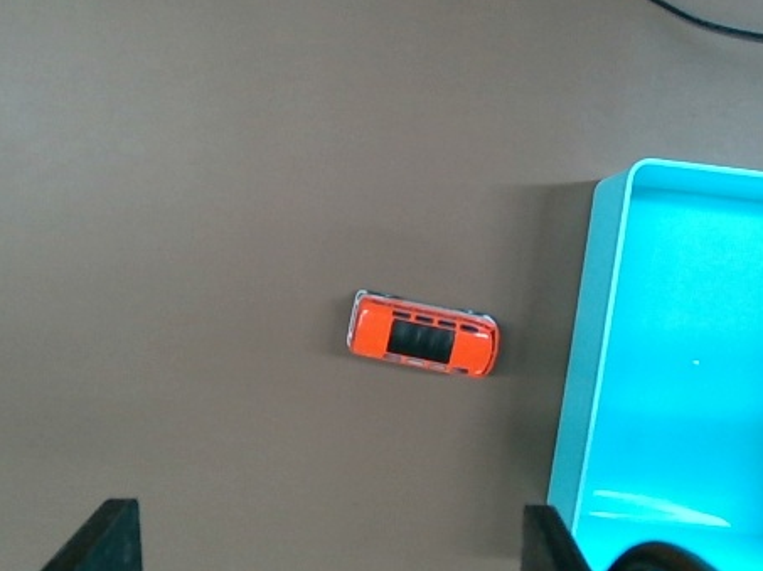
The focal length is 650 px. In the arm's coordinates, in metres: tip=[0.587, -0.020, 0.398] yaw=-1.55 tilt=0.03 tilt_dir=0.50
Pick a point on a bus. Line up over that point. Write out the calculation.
Bus: pixel (421, 332)
Spot straight below the gripper: (369, 316)
Offset right in the picture ≈ 0.041 m
Offset up in the picture ≈ -0.013 m
Picture right, in the arm's axes = (cos(yaw), sin(yaw)) = (cos(-1.55), sin(-1.55)) = (0.021, -1.000)
Picture up, in the arm's axes = (-sin(yaw), cos(yaw)) = (1.000, 0.021)
Move = offset right × picture right + offset up × picture up = 0.041 × (0.021, -1.000) + (-0.013) × (1.000, 0.021) = (-0.012, -0.041) m
New position = tip + move = (0.587, -0.020) + (-0.012, -0.041) = (0.575, -0.061) m
Distance to move = √((-0.012)² + (-0.041)²) = 0.043 m
Lined up already (within 0.02 m)? 0.043 ≥ 0.02, so no
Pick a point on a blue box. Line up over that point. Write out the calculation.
Blue box: pixel (573, 376)
Spot straight below the gripper: (369, 316)
Offset right in the picture ≈ 0.169 m
Offset up in the picture ≈ -0.057 m
Picture right, in the arm's axes = (cos(yaw), sin(yaw)) = (cos(-1.55), sin(-1.55)) = (0.021, -1.000)
Picture up, in the arm's axes = (-sin(yaw), cos(yaw)) = (1.000, 0.021)
Move = offset right × picture right + offset up × picture up = 0.169 × (0.021, -1.000) + (-0.057) × (1.000, 0.021) = (-0.053, -0.170) m
New position = tip + move = (0.587, -0.020) + (-0.053, -0.170) = (0.534, -0.190) m
Distance to move = √((-0.053)² + (-0.170)²) = 0.178 m
Lined up already (within 0.02 m)? 0.178 ≥ 0.02, so no
